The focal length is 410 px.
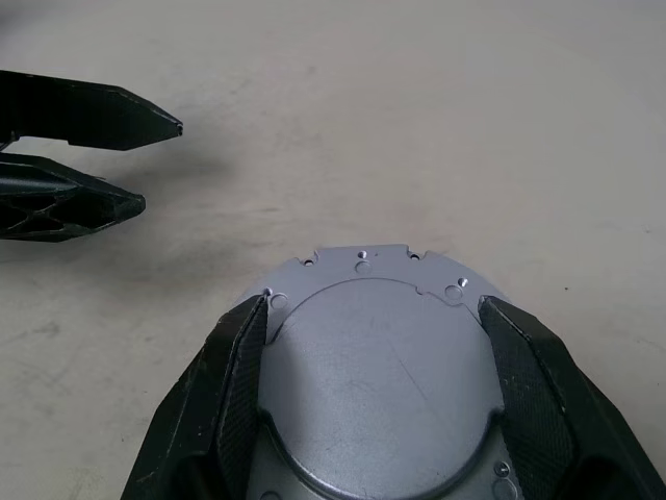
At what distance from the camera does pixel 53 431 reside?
0.111m

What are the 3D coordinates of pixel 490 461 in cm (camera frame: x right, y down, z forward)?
(3.2, 4.3, 8.1)

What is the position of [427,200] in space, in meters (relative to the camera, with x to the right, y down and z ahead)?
(0.038, -0.018, 0.160)

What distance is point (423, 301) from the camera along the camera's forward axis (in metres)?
0.105

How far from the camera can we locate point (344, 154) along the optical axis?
7.32 inches

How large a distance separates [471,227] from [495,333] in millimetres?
63

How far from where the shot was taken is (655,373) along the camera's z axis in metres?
0.110

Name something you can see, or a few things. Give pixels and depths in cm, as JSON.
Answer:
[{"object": "lid", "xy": [377, 379], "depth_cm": 9.2}]

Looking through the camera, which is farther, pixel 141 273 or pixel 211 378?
pixel 141 273

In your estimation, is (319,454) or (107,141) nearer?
(319,454)

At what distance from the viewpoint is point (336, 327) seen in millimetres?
102

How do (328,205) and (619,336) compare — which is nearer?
(619,336)

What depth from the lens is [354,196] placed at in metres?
0.168

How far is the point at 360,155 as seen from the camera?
18.4 cm

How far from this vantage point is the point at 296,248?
155 millimetres

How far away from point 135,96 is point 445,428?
0.153m

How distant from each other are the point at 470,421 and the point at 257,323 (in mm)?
51

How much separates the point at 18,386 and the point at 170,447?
9.2 centimetres
